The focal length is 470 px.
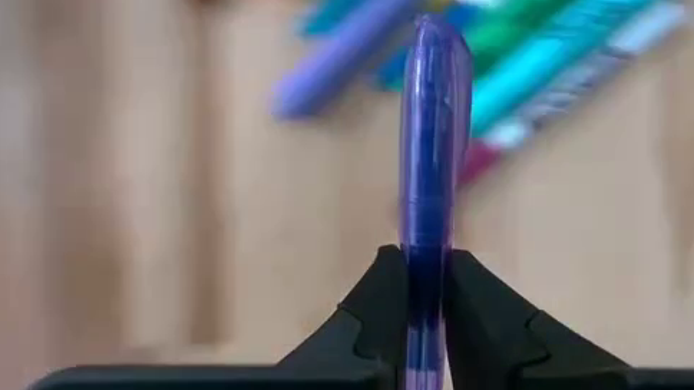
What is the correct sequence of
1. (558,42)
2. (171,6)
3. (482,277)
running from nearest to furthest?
(482,277), (558,42), (171,6)

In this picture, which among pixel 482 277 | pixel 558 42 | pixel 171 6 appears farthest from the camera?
pixel 171 6

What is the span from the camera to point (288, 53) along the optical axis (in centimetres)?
20.2

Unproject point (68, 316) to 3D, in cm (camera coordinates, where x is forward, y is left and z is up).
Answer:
(21.9, 12.4, -5.4)

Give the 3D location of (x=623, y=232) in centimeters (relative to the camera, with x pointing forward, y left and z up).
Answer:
(18.8, -11.8, -1.6)

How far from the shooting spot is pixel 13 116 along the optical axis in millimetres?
218

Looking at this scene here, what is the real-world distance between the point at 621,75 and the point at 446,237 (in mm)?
142

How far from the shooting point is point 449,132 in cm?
9.3

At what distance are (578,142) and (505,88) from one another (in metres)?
0.043

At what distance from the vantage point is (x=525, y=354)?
59mm

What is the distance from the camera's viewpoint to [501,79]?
0.178m

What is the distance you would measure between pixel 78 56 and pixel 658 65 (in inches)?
9.85

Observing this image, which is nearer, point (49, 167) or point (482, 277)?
point (482, 277)

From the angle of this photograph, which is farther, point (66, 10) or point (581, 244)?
point (66, 10)

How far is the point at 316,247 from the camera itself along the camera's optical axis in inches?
8.03

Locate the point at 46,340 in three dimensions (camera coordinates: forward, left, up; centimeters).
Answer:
(22.0, 13.4, -6.5)

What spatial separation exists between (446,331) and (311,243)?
120 mm

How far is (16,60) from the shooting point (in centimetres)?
21.7

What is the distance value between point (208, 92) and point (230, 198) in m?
0.047

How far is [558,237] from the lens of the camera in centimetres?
19.1

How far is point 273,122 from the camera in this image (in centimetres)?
20.4

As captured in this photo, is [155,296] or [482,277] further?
[155,296]

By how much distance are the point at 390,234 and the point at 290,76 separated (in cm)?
8.0
